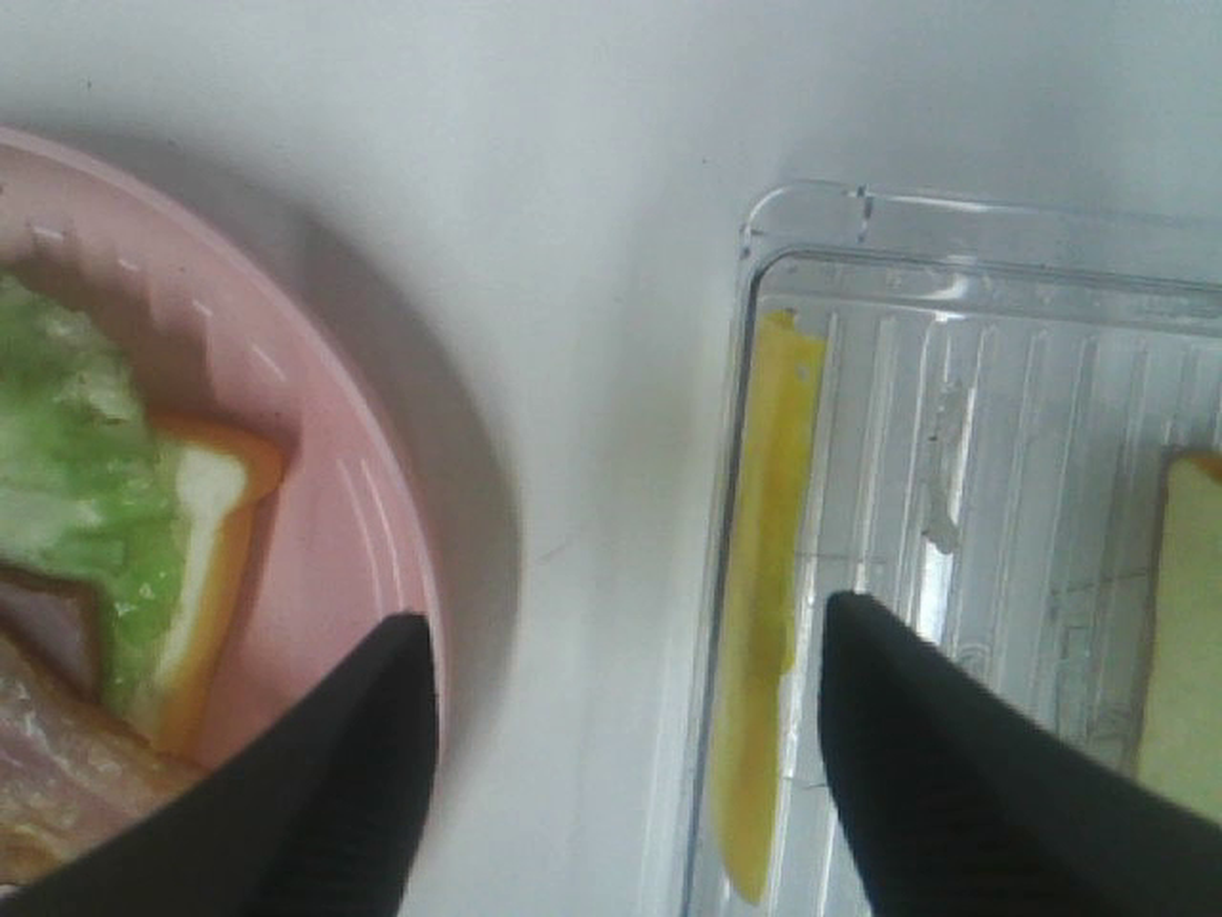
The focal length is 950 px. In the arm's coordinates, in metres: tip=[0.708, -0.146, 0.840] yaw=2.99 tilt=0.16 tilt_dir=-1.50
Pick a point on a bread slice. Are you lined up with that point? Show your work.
Bread slice: pixel (231, 469)
Going straight down, the gripper lands at: (616, 473)
Error right in the image: about -0.077 m
Error up in the image: about 0.006 m
Image right, in the arm's axes = (cos(yaw), sin(yaw)) = (cos(2.99), sin(2.99)) = (-0.989, 0.151)
Image up, in the arm's axes = (-sin(yaw), cos(yaw)) = (-0.151, -0.989)
Move = error right * image right + error up * image up = -0.077 * (-0.989, 0.151) + 0.006 * (-0.151, -0.989) = (0.075, -0.018) m
Target = tip + move = (0.708, -0.146) + (0.075, -0.018) = (0.783, -0.164) m
Length of the move = sqrt(0.075^2 + (-0.018)^2) = 0.077 m
Lined up (within 0.02 m)? 0.077 >= 0.02, so no
